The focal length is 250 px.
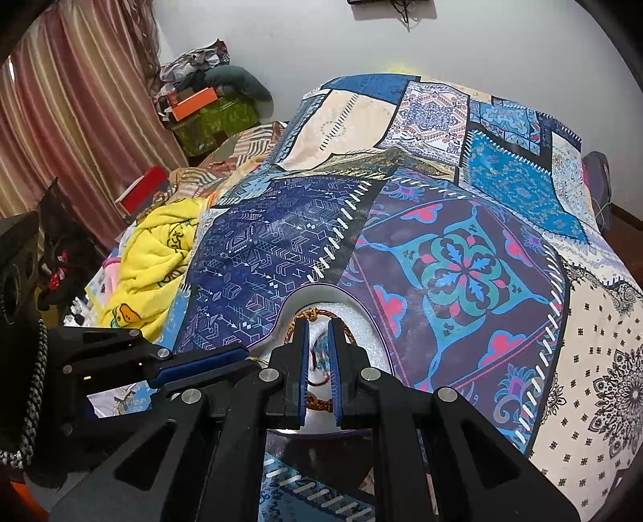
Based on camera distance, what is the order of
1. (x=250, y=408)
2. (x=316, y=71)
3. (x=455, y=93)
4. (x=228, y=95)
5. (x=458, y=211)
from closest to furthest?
1. (x=250, y=408)
2. (x=458, y=211)
3. (x=455, y=93)
4. (x=316, y=71)
5. (x=228, y=95)

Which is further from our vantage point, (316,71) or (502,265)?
(316,71)

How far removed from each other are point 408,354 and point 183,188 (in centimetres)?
86.1

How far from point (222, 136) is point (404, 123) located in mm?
991

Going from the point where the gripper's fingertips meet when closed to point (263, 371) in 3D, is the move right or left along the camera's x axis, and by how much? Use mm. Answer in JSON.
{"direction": "left", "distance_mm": 18}

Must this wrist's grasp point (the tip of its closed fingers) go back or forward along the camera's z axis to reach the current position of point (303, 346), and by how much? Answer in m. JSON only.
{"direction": "back", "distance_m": 0.034}

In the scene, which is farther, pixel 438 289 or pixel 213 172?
pixel 213 172

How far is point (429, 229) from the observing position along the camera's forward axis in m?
0.188

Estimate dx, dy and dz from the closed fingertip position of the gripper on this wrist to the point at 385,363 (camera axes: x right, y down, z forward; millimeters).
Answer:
(42, 21, 5)

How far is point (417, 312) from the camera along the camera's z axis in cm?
16.4

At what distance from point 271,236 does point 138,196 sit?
1.094 meters

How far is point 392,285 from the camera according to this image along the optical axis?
0.181 meters

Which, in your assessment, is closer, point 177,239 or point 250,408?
point 250,408

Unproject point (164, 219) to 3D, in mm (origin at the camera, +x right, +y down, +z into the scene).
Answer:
(-311, -96, 447)

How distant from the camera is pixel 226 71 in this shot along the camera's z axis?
1.100m

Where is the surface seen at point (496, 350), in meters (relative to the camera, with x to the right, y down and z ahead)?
(0.128, 0.059, 0.131)

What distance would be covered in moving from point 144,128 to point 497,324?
199.5 centimetres

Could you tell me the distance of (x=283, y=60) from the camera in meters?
1.120

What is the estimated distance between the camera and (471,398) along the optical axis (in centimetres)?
12.5

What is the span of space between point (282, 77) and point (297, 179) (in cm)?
144.4

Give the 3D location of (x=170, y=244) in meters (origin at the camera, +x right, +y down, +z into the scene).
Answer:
(-0.283, -0.042, 0.433)

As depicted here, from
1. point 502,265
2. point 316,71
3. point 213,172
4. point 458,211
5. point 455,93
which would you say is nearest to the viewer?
point 502,265

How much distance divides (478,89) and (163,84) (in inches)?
85.24

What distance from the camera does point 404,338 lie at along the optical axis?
16.0cm

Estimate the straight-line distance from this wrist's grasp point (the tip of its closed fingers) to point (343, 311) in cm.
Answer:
3.5

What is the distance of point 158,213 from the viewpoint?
445 mm

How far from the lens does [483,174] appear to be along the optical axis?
13.56 inches
